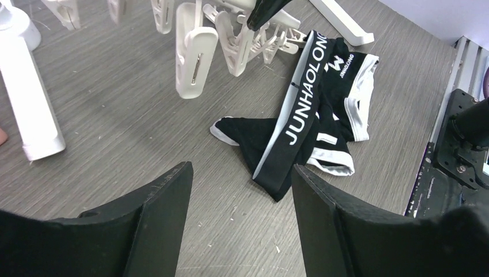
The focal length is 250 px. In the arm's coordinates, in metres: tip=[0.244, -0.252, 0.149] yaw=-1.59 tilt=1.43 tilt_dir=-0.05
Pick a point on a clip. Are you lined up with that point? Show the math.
Clip: at (196, 37)
Spot straight below the gripper: (215, 222)
Offset right in the image: about -0.033 m
Offset up in the image: about 0.046 m
Image right, in the arm's axes = (cos(yaw), sin(yaw)) = (cos(-1.59), sin(-1.59)) = (-0.019, -1.000)
Image up, in the arm's axes = (-sin(yaw), cos(yaw)) = (1.000, -0.019)
Move = offset right * image right + offset up * image up = -0.033 * (-0.019, -1.000) + 0.046 * (1.000, -0.019) = (0.047, 0.032) m
New position = tip + move = (0.244, -0.252) + (0.047, 0.032) = (0.291, -0.220) m
Length of the move = sqrt(0.047^2 + 0.032^2) = 0.057 m
Lined up (within 0.02 m)? 0.057 >= 0.02, so no
